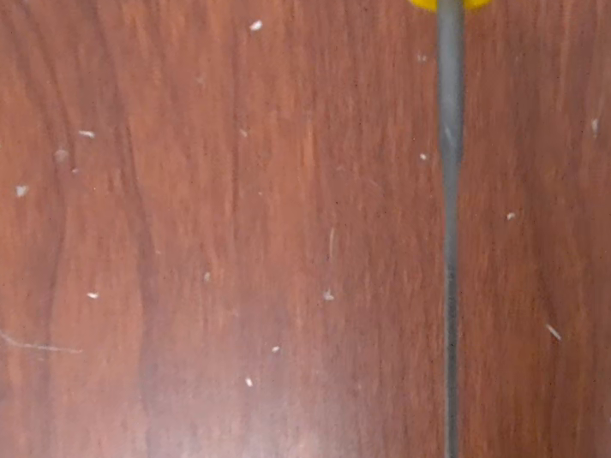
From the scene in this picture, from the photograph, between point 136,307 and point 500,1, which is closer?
point 500,1

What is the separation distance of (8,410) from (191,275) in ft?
0.159

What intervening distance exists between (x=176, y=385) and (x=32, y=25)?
0.068m

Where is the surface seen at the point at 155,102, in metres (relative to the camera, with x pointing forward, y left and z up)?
(0.119, 0.025, 0.021)

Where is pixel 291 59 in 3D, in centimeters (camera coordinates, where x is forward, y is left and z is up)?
(11.0, 0.1, 2.8)

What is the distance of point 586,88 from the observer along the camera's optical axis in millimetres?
95

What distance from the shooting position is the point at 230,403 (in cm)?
12.1

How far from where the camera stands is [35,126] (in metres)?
0.127

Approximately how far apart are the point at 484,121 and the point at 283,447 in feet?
0.235

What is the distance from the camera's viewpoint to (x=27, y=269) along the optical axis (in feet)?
0.428

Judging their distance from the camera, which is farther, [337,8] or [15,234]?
[15,234]

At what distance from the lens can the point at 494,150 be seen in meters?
0.101

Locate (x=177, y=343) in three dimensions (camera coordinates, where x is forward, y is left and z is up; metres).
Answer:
(0.123, 0.023, -0.022)

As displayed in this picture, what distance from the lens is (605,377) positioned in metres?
0.098

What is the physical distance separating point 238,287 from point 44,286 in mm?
39

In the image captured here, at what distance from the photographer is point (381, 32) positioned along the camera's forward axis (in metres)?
0.105

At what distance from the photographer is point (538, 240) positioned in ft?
0.327

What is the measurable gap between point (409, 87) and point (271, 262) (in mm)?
40

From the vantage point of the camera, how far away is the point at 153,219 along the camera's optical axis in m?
0.122

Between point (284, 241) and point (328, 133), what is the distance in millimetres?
21
